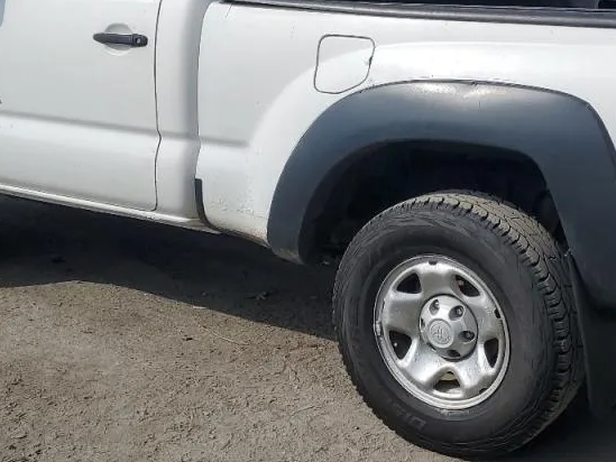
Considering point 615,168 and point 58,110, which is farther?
point 58,110

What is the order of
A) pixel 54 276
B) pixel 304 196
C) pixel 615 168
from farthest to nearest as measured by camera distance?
1. pixel 54 276
2. pixel 304 196
3. pixel 615 168

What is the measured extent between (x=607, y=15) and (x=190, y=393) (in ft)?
6.32

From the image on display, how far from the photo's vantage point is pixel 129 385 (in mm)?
4277

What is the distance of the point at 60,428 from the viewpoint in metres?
3.95

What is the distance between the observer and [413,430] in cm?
376

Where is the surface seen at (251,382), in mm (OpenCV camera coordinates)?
(-195, 534, 4307)

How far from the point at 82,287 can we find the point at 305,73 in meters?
1.87

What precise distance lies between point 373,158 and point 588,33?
834 mm

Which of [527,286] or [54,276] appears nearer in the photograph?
[527,286]

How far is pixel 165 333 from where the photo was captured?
4767 mm

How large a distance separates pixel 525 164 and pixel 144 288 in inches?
84.6

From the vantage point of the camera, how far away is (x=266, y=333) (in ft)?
15.7

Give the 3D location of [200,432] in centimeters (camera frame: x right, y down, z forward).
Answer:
(-34, 64, 392)

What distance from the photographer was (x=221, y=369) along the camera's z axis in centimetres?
442

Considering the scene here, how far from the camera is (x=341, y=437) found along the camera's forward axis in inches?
153

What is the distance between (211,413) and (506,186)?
1231 mm

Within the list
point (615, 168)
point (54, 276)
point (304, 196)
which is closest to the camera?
point (615, 168)

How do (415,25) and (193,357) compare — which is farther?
(193,357)

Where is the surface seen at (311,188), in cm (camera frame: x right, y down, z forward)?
(1, -14, 385)

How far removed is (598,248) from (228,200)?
1.37 m

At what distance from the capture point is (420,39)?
3.59m

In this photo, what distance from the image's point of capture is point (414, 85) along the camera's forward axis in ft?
11.7
